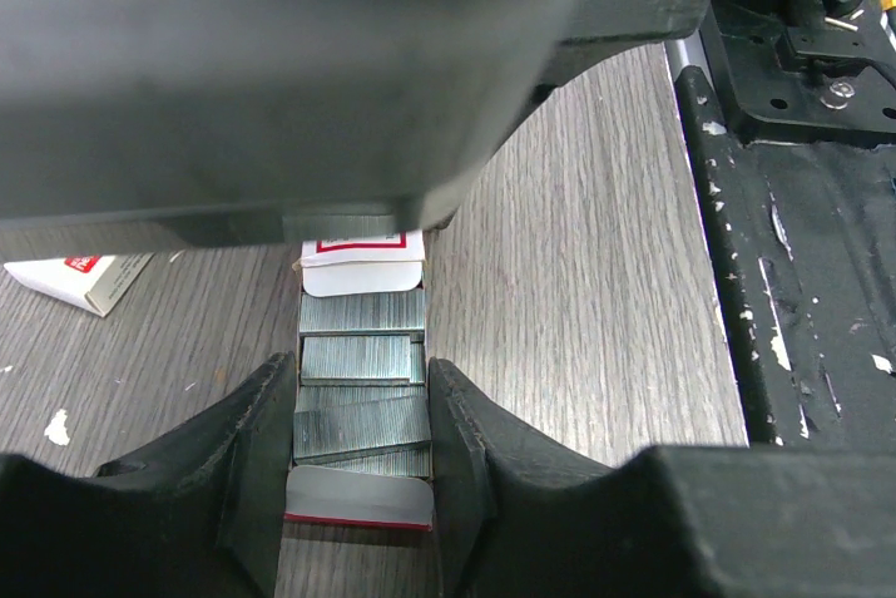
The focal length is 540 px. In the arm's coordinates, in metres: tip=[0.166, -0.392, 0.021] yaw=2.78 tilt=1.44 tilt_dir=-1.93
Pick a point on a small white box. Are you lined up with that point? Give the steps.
Small white box: pixel (87, 281)
Spot straight below the gripper: (360, 369)
Error right in the image ~ -0.078 m
Error up in the image ~ 0.024 m
Image right, in the arm's axes = (cos(yaw), sin(yaw)) = (cos(2.78), sin(2.78)) = (-0.935, 0.354)
Image up, in the arm's axes = (-sin(yaw), cos(yaw)) = (-0.354, -0.935)
Move = error right * image right + error up * image up = -0.078 * (-0.935, 0.354) + 0.024 * (-0.354, -0.935) = (0.064, -0.050) m
New position = tip + move = (0.166, -0.392) + (0.064, -0.050) = (0.230, -0.442) m
Distance to move = sqrt(0.064**2 + (-0.050)**2) = 0.081 m
Lined up (within 0.02 m)? 0.081 >= 0.02, so no
